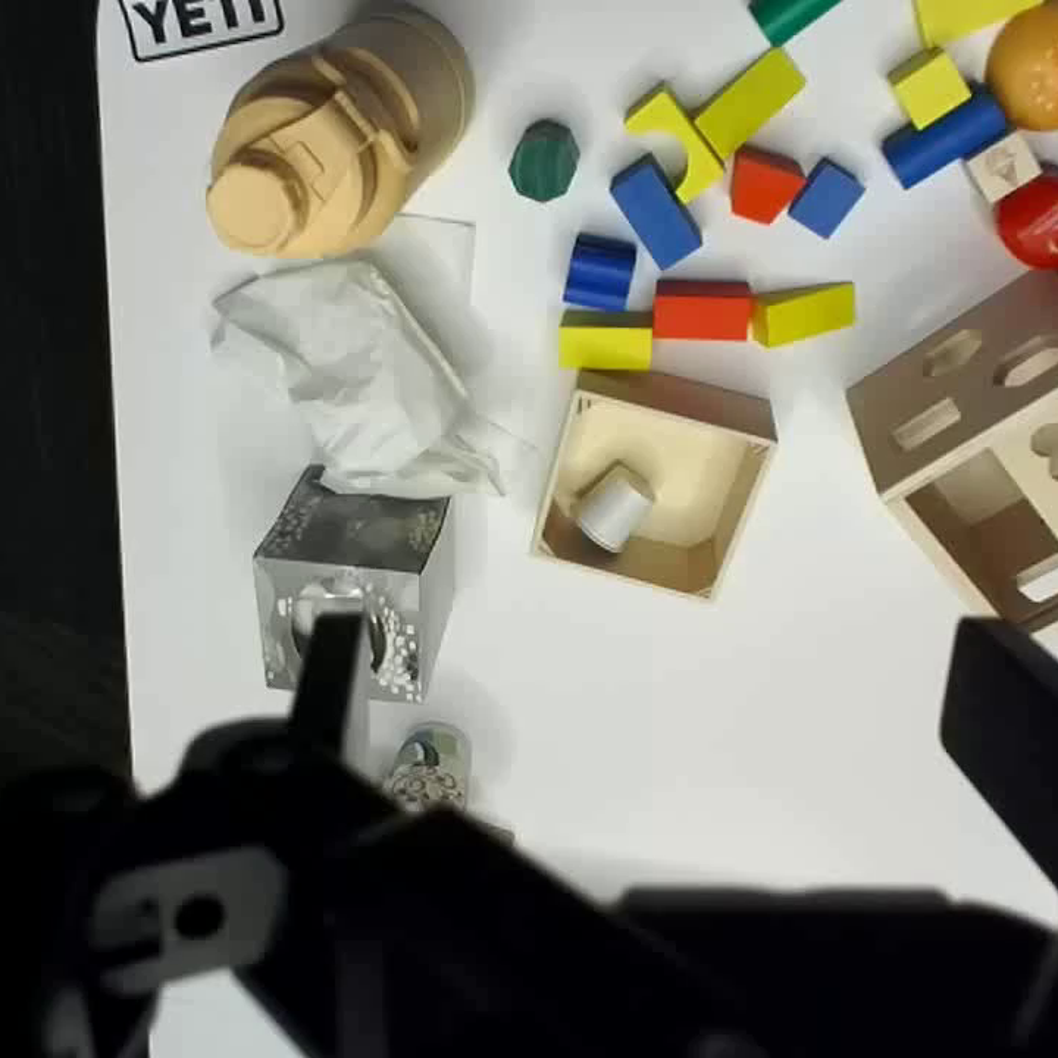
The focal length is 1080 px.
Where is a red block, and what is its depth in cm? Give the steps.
Pixel: (706, 310)
Edge pixels: (655, 309), (753, 312)
Span in the image = √((753 - 655)² + (312 - 309)²) = 98 px
True span ≈ 6.0 cm
Depth = focal length · true span / span in the image = 1080 · 6.0 / 98 = 66.1 cm
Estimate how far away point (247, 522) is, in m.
0.858
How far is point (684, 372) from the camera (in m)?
0.727
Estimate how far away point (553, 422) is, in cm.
76.5
